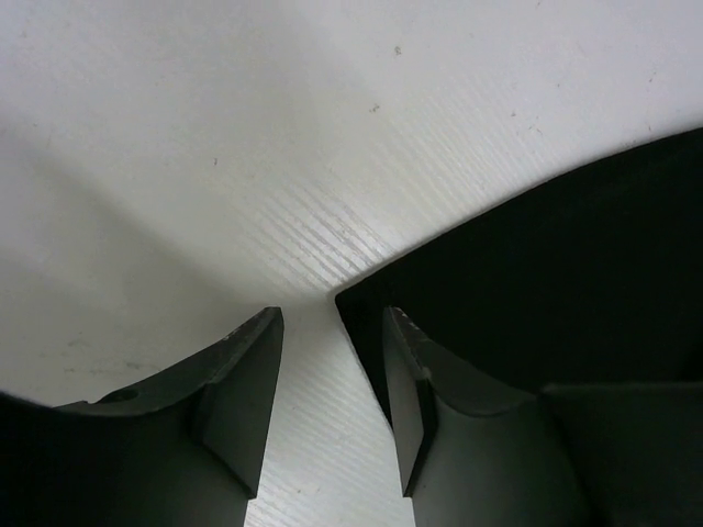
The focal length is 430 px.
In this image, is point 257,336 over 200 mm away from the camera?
nope
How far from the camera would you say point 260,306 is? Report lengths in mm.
roughly 152 mm
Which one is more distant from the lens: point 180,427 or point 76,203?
point 76,203
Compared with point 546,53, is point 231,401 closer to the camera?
yep
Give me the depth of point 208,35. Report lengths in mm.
roughly 139 mm
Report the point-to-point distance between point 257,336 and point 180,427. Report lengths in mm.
roughly 51 mm
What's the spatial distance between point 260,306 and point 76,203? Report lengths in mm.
roughly 66 mm
